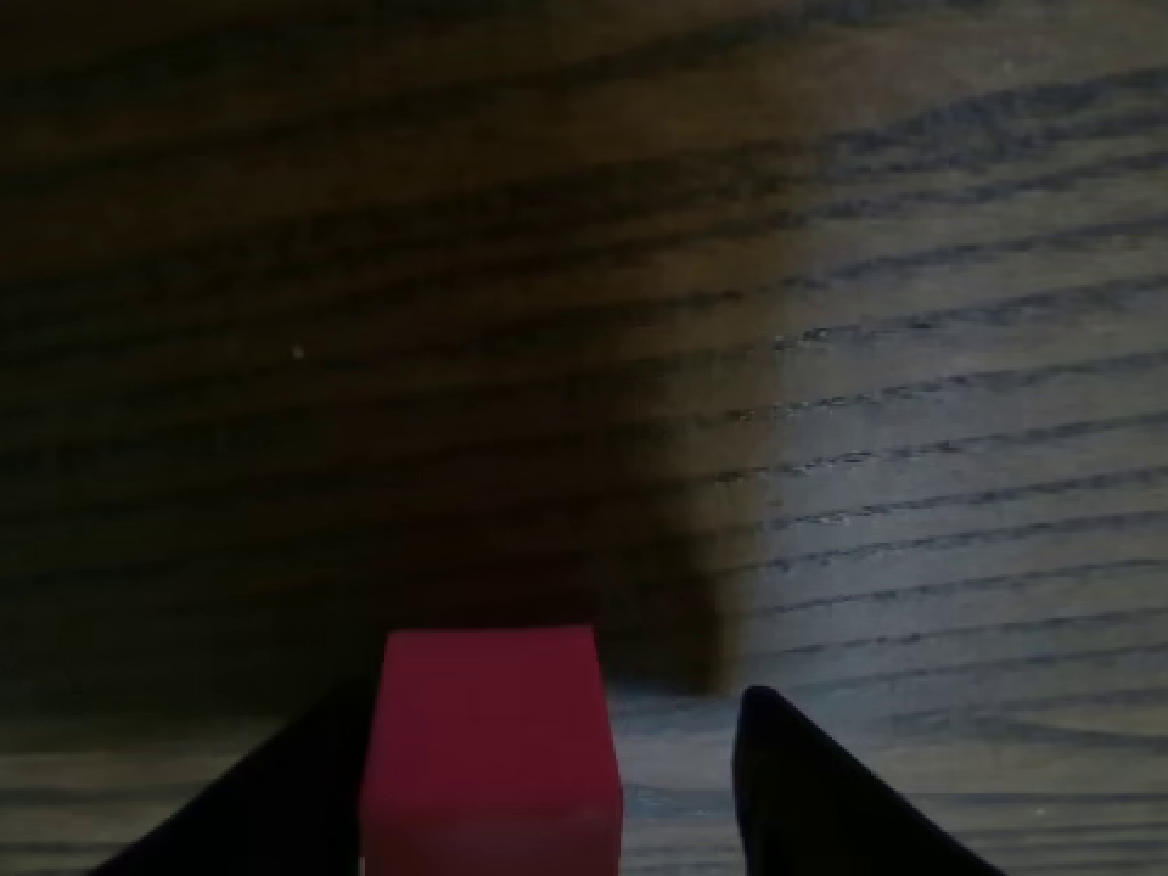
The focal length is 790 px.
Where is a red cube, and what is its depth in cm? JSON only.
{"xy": [492, 801], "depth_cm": 7.5}
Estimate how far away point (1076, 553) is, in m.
0.098
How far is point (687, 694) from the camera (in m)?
0.103
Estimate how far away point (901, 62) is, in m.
0.073
